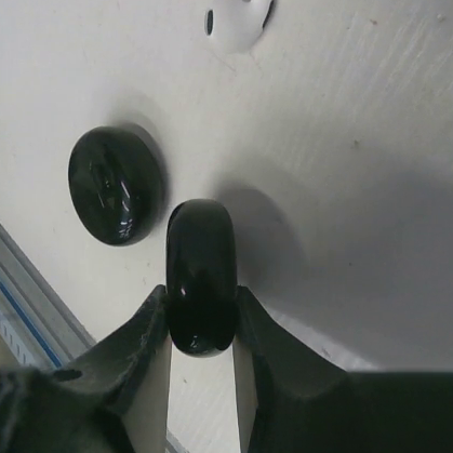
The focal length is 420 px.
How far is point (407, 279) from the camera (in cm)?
11.3
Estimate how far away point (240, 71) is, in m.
0.131
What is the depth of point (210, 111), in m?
0.143
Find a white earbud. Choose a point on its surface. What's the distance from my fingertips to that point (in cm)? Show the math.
Where the fingertips would meet: at (204, 294), depth ≈ 14.9 cm
White earbud: at (234, 20), depth ≈ 11.7 cm
Forward = object depth - fingertip depth = 11.7 - 14.9 = -3.2 cm
Right of the fingertips ≈ 0.9 cm
Down from the fingertips ≈ -8.0 cm
Total distance = √(forward² + right² + down²) = √((-3.2)² + 0.9² + (-8.0)²) = 8.7 cm
